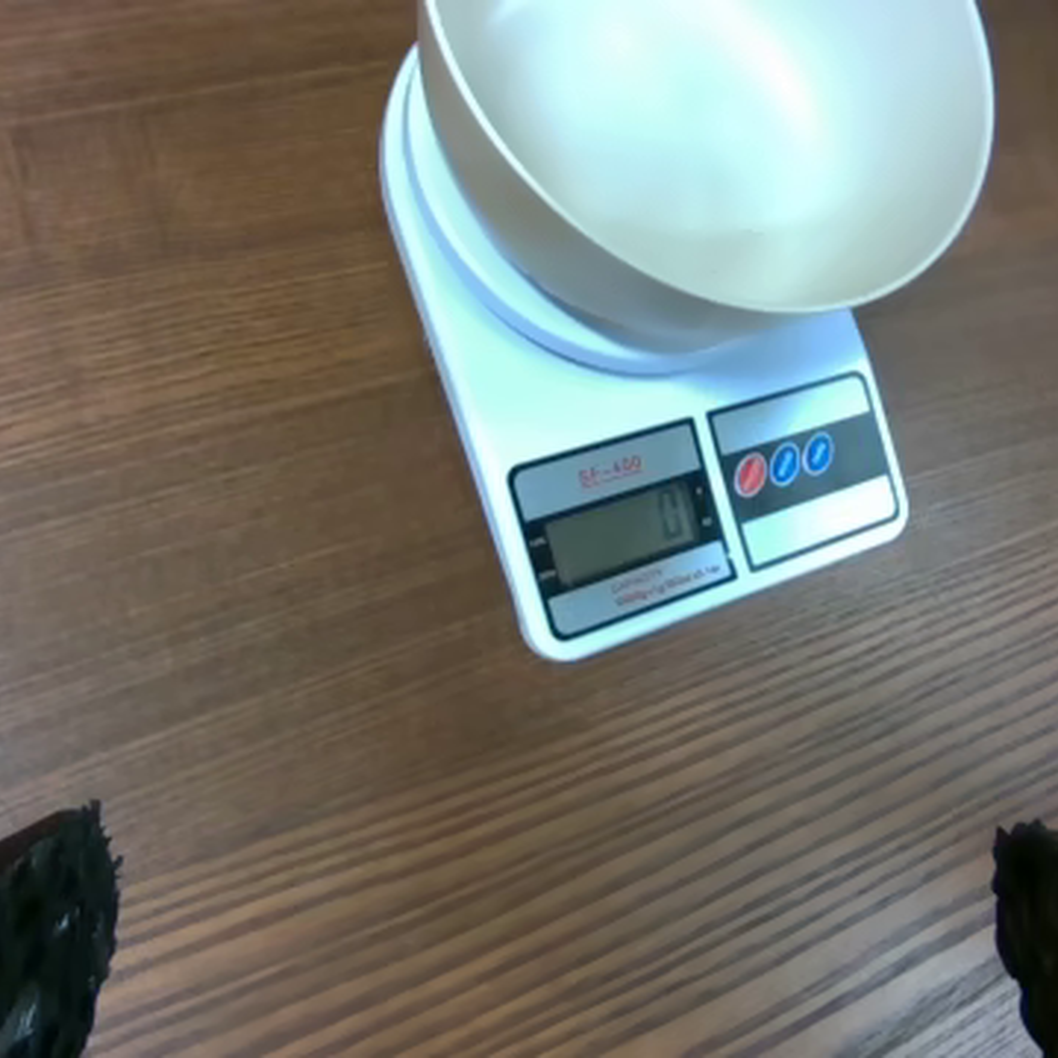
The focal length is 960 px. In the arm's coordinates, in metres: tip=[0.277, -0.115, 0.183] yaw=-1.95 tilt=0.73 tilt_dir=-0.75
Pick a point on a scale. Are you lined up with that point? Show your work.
Scale: pixel (683, 471)
Spot straight below the gripper: (364, 782)
Offset right in the picture ≈ 0.094 m
Offset up in the picture ≈ 0.098 m
Picture right, in the arm's axes = (cos(yaw), sin(yaw)) = (cos(-1.95), sin(-1.95)) = (-0.370, -0.929)
Picture up, in the arm's axes = (-sin(yaw), cos(yaw)) = (0.929, -0.370)
Move = offset right × picture right + offset up × picture up = 0.094 × (-0.370, -0.929) + 0.098 × (0.929, -0.370) = (0.056, -0.124) m
New position = tip + move = (0.277, -0.115) + (0.056, -0.124) = (0.333, -0.239) m
Length of the move = √(0.056² + (-0.124)²) = 0.136 m
Lined up (within 0.02 m)? 0.136 ≥ 0.02, so no
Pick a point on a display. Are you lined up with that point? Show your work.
Display: pixel (645, 524)
Spot straight below the gripper: (364, 782)
Offset right in the picture ≈ 0.081 m
Offset up in the picture ≈ 0.080 m
Picture right, in the arm's axes = (cos(yaw), sin(yaw)) = (cos(-1.95), sin(-1.95)) = (-0.370, -0.929)
Picture up, in the arm's axes = (-sin(yaw), cos(yaw)) = (0.929, -0.370)
Move = offset right × picture right + offset up × picture up = 0.081 × (-0.370, -0.929) + 0.080 × (0.929, -0.370) = (0.044, -0.105) m
New position = tip + move = (0.277, -0.115) + (0.044, -0.105) = (0.321, -0.220) m
Length of the move = √(0.044² + (-0.105)²) = 0.114 m
Lined up (within 0.02 m)? 0.114 ≥ 0.02, so no
